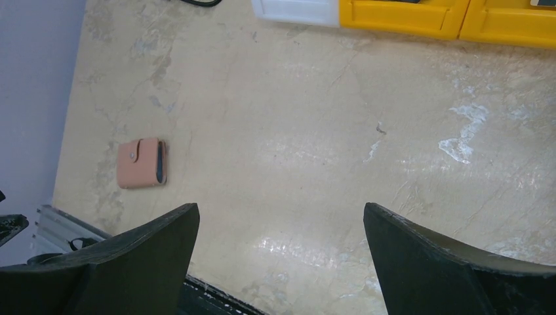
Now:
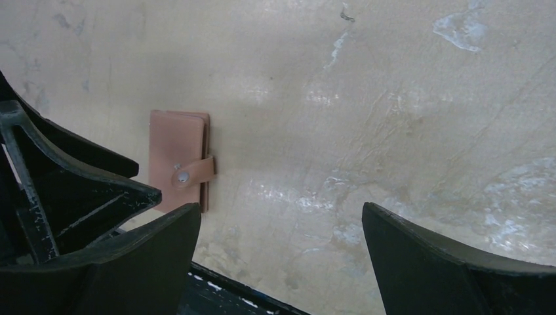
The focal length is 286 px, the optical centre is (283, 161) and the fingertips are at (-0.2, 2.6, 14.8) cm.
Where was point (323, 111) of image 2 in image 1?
[361, 191]
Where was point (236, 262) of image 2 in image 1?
[282, 303]
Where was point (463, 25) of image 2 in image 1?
[458, 146]
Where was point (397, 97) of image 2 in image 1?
[415, 187]
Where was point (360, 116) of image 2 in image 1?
[388, 197]
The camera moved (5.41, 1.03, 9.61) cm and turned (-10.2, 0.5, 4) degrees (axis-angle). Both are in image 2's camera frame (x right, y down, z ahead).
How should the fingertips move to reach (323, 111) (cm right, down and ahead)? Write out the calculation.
Same point in image 1: (361, 191)
Lens distortion: small
Without the rotation = (361, 191) rotated by (10.2, -0.5, -4) degrees = (358, 135)
Parallax in x = 358 - 323 = 35 px
Pixels from centre = 358 - 283 = 75 px
Depth = (focal length * move right - pixels from centre * move ahead) / parallax = (286 * 5.41 - 75 * 9.61) / 35 = (1547.26 - 720.75) / 35 = 826.51 / 35 = 23.6 cm
Right of the camera = (x - centre x) * depth / focal length = (323 - 283) * 23.6 / 286 = 3.3 cm
Down from the camera = (y - centre y) * depth / focal length = (111 - 161) * 23.6 / 286 = -4.1 cm
Offset = (right, down, depth) - fingertips = (3.3, -4.1, 23.6) - (-0.2, 2.6, 14.8) = (3.5, -6.7, 8.8) cm
Between the fingers? no
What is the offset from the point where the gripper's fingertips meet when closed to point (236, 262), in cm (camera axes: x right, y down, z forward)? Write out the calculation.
Same point in image 1: (282, 303)
Lens distortion: small
Without the rotation = (282, 303) rotated by (10.2, -0.5, -4) degrees = (287, 244)
Parallax in x = 287 - 236 = 51 px
Pixels from centre = 287 - 283 = 4 px
Depth = (focal length * move right - pixels from centre * move ahead) / parallax = (286 * 5.41 - 4 * 9.61) / 51 = (1547.26 - 38.44) / 51 = 1508.82 / 51 = 29.6 cm
Right of the camera = (x - centre x) * depth / focal length = (236 - 283) * 29.6 / 286 = -4.9 cm
Down from the camera = (y - centre y) * depth / focal length = (262 - 161) * 29.6 / 286 = 10.5 cm
Offset = (right, down, depth) - fingertips = (-4.9, 10.5, 29.6) - (-0.2, 2.6, 14.8) = (-4.7, 7.9, 14.8) cm
Between the fingers? no
